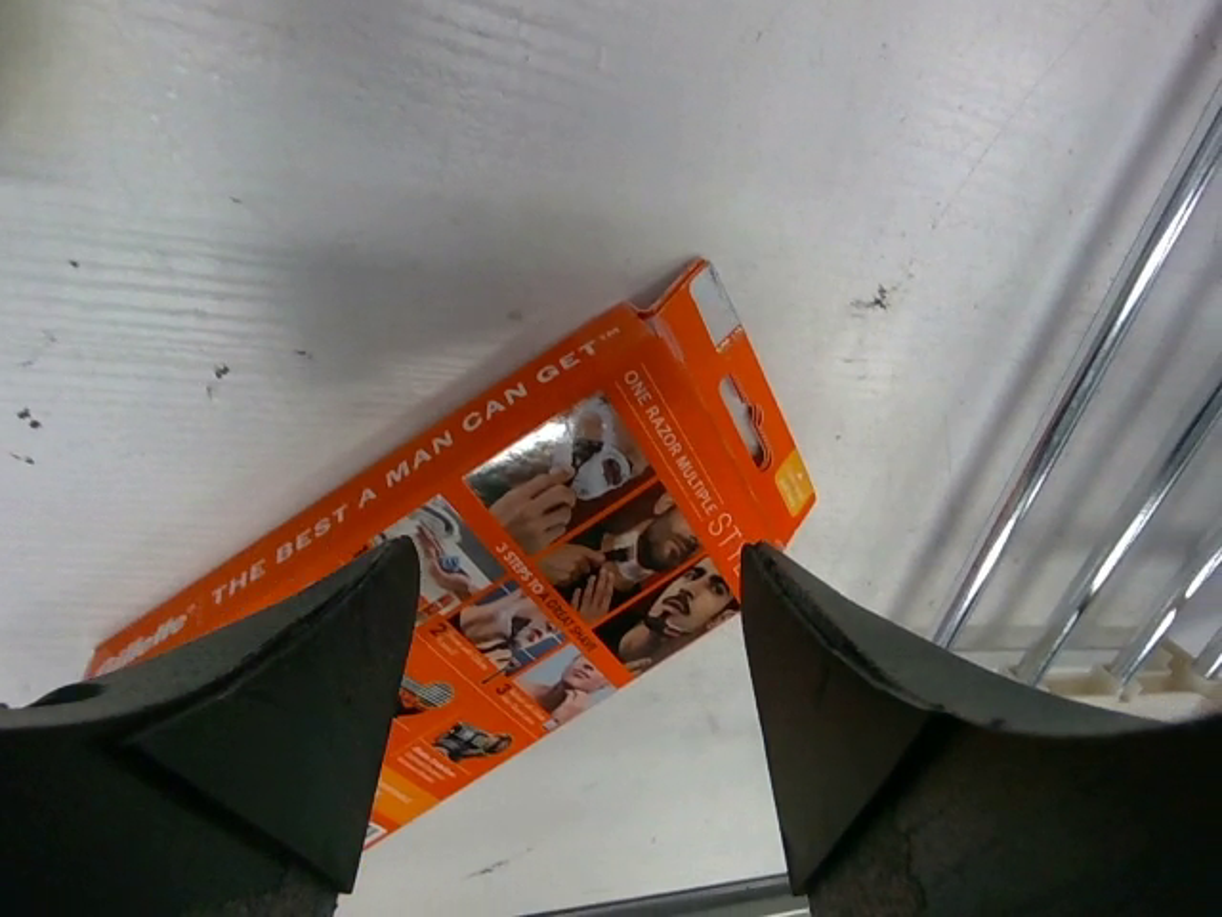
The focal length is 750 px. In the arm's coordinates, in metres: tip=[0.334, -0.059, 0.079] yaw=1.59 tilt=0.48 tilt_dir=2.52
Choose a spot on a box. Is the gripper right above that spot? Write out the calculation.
Box: pixel (579, 511)
Spot straight below the gripper: (537, 456)
Gap right in the image ≈ 0.011 m
Gap up in the image ≈ -0.017 m
Image right, in the arm's axes = (cos(yaw), sin(yaw)) = (cos(1.59), sin(1.59)) = (-0.019, 1.000)
Image up, in the arm's axes = (-sin(yaw), cos(yaw)) = (-1.000, -0.019)
Move = gap right × image right + gap up × image up = 0.011 × (-0.019, 1.000) + (-0.017) × (-1.000, -0.019) = (0.017, 0.011) m
Target = tip + move = (0.334, -0.059) + (0.017, 0.011) = (0.351, -0.048) m
Length of the move = √(0.017² + 0.011²) = 0.02025 m
Lined up (within 0.02 m)? 0.02025 ≥ 0.02, so no
